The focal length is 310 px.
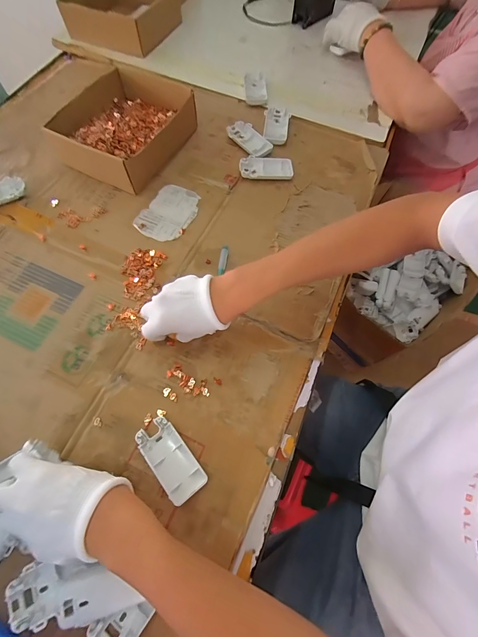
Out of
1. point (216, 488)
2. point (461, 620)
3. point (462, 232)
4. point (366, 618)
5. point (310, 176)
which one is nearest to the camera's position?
point (461, 620)

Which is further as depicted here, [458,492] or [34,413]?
[34,413]

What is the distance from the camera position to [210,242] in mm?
499

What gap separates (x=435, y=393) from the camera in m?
0.330

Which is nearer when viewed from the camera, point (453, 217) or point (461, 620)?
point (461, 620)

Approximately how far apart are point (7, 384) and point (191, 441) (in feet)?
0.819

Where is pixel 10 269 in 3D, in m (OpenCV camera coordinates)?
(-0.343, -0.073, 0.468)

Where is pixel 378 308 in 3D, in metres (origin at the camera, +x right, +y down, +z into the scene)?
(0.320, -0.022, 0.712)

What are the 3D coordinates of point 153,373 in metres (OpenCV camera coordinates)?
(-0.114, 0.073, 0.415)

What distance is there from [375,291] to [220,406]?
0.473m

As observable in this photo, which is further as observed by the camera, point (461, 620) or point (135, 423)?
point (135, 423)

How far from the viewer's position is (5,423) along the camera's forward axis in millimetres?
381

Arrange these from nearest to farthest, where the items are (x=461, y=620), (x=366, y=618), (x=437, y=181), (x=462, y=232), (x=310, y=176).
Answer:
(x=461, y=620), (x=462, y=232), (x=366, y=618), (x=310, y=176), (x=437, y=181)

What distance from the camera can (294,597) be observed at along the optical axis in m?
0.421

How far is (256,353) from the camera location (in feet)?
1.420

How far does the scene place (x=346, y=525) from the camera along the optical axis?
0.434 m

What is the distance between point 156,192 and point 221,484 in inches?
18.57

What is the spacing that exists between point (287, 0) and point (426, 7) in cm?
35.3

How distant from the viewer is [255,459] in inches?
14.89

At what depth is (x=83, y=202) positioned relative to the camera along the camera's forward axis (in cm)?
52.7

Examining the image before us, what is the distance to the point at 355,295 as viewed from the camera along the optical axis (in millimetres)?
731

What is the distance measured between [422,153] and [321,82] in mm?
278

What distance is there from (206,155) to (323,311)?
0.374 meters
